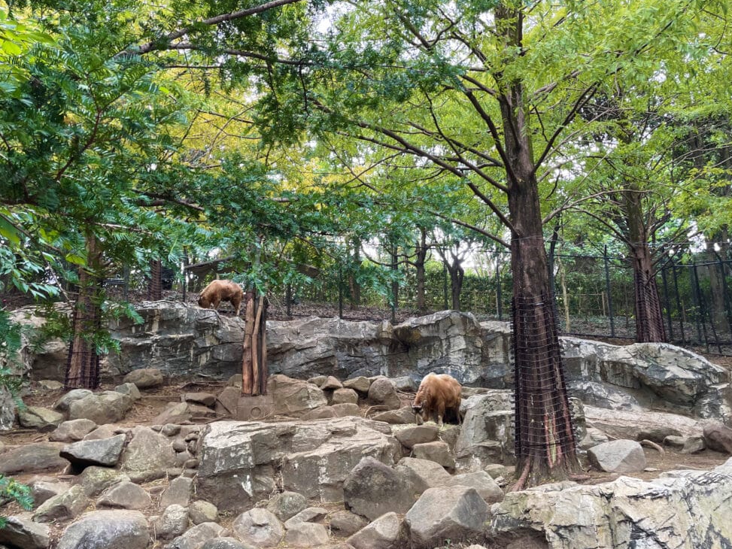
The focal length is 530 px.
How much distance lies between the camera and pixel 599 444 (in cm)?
629

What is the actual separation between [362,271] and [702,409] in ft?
27.7

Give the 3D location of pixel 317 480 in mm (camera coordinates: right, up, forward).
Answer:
(-574, -2469, 6410)

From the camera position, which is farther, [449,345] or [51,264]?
[449,345]

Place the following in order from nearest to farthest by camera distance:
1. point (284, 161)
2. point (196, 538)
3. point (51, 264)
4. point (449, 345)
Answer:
1. point (51, 264)
2. point (196, 538)
3. point (284, 161)
4. point (449, 345)

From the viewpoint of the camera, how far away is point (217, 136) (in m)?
9.15

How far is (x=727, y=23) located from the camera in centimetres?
586

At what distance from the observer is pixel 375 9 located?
5741 mm

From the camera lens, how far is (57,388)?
382 inches

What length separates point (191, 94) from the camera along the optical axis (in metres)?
7.77

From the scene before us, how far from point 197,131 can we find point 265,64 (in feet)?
22.5

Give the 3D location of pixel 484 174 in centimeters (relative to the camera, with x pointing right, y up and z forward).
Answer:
(147, 124, 661)

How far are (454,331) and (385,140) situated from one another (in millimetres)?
4960

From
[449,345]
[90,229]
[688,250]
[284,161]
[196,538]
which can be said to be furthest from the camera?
[688,250]

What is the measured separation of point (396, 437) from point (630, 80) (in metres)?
5.15

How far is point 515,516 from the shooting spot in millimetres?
4485

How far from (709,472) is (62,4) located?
553cm

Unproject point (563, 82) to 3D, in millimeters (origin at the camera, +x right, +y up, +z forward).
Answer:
(2233, 2176, 6019)

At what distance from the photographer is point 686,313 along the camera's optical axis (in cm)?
1565

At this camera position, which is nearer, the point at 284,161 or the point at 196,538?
the point at 196,538

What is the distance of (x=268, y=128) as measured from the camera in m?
4.02

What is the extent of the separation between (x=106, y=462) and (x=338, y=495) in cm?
286

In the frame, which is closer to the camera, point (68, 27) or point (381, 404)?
point (68, 27)
